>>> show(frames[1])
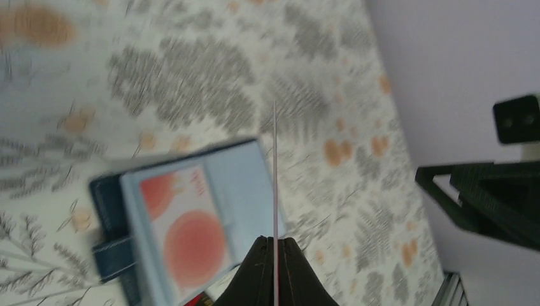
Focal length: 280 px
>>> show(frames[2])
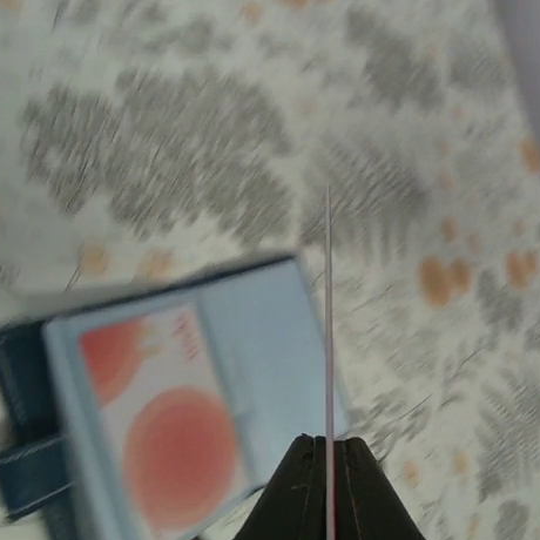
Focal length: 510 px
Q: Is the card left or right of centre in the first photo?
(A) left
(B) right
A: (A) left
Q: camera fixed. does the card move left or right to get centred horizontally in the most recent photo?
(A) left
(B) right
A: (B) right
